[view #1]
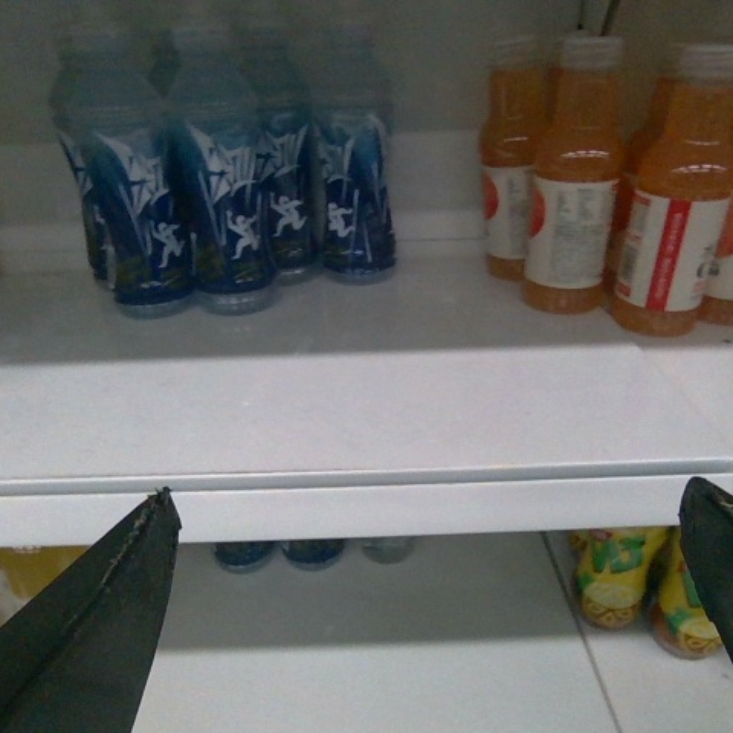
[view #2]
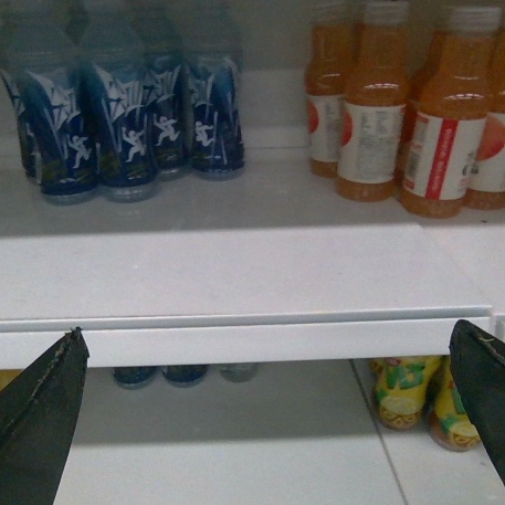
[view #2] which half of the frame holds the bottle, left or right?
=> right
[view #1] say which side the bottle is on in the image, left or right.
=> right
